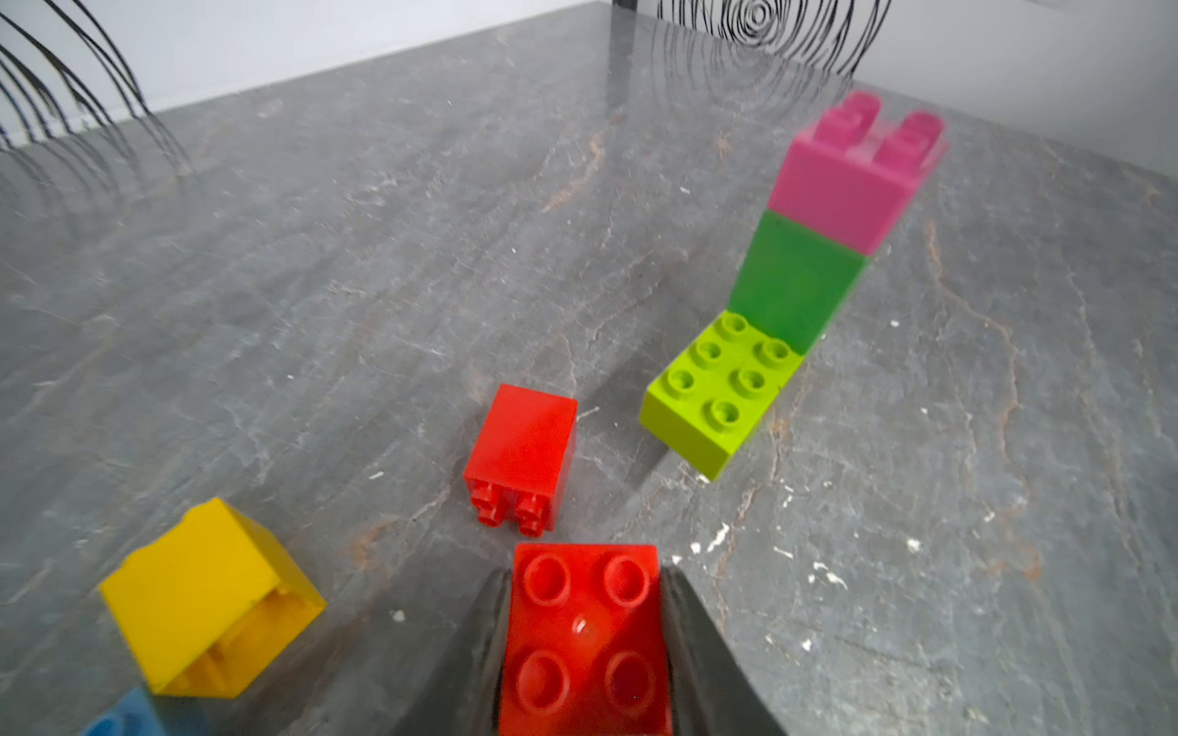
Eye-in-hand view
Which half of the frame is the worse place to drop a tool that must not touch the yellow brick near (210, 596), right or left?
left
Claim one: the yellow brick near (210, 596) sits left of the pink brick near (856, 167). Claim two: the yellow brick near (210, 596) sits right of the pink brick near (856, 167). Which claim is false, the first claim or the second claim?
the second claim
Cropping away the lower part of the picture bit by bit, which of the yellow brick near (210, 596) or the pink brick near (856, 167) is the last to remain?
the pink brick
